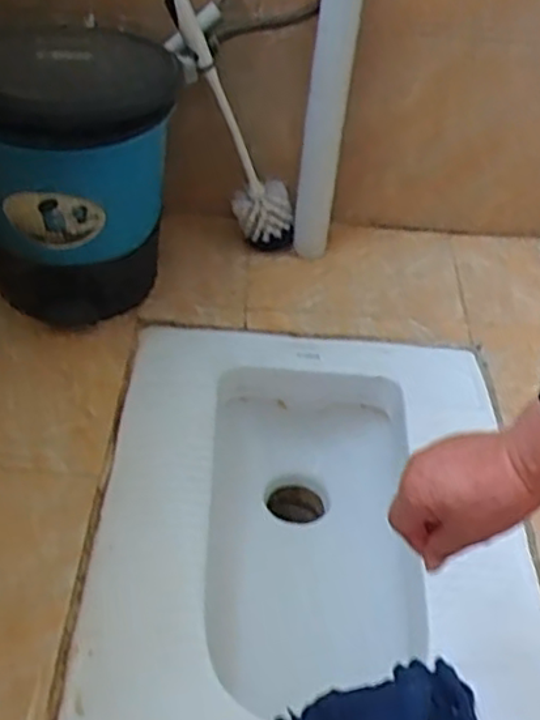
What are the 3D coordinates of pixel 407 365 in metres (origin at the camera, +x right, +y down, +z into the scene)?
(0.174, 0.006, 0.993)

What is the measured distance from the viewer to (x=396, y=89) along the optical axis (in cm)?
97.0

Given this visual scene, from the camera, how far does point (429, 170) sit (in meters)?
1.07

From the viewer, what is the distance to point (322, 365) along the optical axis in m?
0.99

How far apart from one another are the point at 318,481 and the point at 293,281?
0.914ft

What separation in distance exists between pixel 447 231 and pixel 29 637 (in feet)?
2.62

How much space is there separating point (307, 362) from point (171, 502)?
0.27 m

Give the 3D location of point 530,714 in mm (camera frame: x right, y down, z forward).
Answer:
(220, 300, 682)

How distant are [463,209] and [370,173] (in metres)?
0.15

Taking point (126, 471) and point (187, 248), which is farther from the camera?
point (187, 248)

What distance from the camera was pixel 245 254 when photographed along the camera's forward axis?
1.12 meters

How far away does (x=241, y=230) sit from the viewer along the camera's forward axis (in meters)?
1.15

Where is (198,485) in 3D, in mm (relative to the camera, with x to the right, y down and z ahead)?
(-78, 136, 846)

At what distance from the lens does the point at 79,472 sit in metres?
0.83

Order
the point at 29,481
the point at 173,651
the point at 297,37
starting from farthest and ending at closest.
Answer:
the point at 297,37 > the point at 29,481 > the point at 173,651

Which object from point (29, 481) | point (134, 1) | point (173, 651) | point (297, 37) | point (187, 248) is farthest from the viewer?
point (187, 248)

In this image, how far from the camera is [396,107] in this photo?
99.0 cm

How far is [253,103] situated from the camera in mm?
1037

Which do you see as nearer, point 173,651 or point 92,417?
point 173,651

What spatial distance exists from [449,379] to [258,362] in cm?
24.4

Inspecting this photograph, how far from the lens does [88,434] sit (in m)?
0.88

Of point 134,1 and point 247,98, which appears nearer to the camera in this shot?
point 134,1

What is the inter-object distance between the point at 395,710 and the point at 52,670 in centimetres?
29.0
